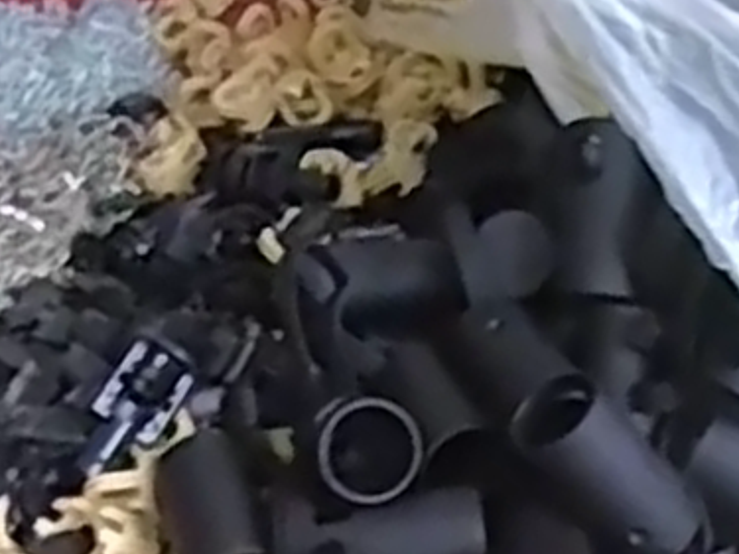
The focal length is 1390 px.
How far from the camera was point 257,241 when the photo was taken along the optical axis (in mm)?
548

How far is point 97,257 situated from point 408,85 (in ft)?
0.502

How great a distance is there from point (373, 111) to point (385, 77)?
0.058 feet

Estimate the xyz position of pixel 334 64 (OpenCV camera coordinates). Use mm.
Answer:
(-15, -93, 621)

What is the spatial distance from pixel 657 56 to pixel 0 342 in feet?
0.847

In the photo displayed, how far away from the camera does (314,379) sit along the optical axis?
1.595 ft

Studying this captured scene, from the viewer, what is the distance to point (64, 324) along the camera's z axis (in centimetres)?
52.3

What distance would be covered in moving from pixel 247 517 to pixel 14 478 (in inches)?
3.52

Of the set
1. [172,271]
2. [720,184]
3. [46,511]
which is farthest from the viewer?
[172,271]

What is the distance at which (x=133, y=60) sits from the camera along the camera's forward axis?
0.683 meters

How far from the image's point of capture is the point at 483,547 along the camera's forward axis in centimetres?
41.4

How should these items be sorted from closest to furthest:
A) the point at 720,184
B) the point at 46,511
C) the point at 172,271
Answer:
the point at 720,184 → the point at 46,511 → the point at 172,271

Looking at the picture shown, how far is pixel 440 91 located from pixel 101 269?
0.164 meters

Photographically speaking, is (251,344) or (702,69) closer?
(702,69)

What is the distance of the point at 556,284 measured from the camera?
1.528 ft

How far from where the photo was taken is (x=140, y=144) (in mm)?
645

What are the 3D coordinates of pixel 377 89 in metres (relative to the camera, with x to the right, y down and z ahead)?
(0.004, -0.083, 0.627)

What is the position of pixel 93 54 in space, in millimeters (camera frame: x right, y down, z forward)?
(-130, -106, 687)

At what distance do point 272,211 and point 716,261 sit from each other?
20.8 centimetres

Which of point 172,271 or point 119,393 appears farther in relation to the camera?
point 172,271

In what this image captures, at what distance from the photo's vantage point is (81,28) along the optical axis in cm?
70.5

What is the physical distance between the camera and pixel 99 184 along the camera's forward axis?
61.7 centimetres
